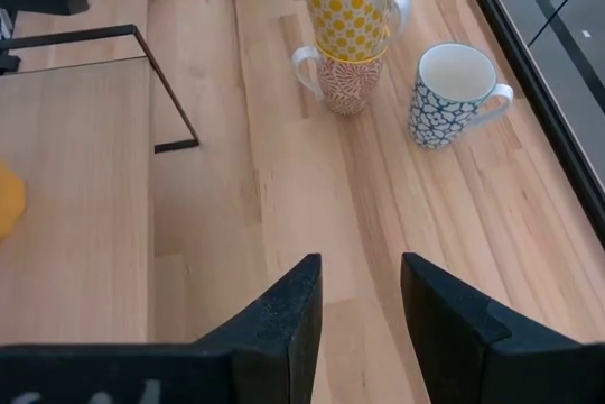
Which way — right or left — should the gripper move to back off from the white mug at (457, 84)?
Left
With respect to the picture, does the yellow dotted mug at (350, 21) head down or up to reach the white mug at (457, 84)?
Down
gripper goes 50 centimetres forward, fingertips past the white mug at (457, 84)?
Yes
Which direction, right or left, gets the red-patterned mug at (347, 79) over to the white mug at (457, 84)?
Right
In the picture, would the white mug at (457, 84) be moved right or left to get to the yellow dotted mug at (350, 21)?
Left
